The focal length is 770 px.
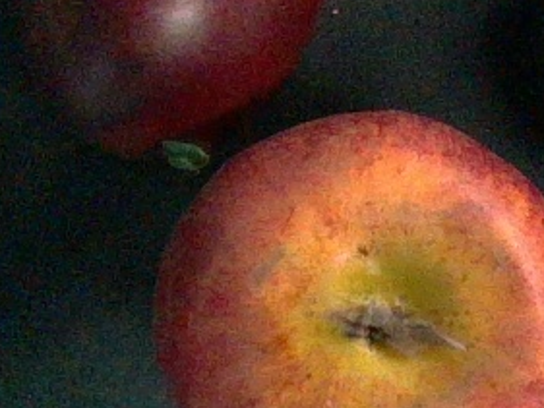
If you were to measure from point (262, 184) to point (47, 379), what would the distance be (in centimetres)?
8.9

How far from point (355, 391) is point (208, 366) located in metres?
0.023

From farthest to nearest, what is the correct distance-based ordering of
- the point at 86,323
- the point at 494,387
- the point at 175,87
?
the point at 86,323, the point at 175,87, the point at 494,387

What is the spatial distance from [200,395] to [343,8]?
0.360ft

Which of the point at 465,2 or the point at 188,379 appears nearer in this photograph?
the point at 188,379

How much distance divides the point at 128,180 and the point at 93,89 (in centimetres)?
4.2

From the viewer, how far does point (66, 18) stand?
5.68 inches

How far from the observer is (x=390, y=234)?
113mm

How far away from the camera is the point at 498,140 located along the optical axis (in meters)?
0.186

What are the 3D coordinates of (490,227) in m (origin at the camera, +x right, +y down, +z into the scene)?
(0.032, 0.004, 0.114)

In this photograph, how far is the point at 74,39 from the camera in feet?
0.476

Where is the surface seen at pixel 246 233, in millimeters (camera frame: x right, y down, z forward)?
(-4, 5, 117)

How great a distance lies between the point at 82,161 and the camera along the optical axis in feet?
0.612

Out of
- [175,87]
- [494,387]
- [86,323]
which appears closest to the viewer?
[494,387]

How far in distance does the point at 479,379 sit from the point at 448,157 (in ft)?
0.113

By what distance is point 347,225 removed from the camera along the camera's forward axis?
0.372 ft

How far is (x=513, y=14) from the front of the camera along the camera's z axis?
0.191m

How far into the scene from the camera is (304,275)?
4.43 inches

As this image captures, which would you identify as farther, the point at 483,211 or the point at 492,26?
the point at 492,26

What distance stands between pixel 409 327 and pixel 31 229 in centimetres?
10.7

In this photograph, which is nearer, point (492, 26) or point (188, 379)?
point (188, 379)

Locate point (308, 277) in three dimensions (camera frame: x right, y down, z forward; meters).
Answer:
(0.005, 0.011, 0.112)

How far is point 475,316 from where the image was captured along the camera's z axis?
0.363ft
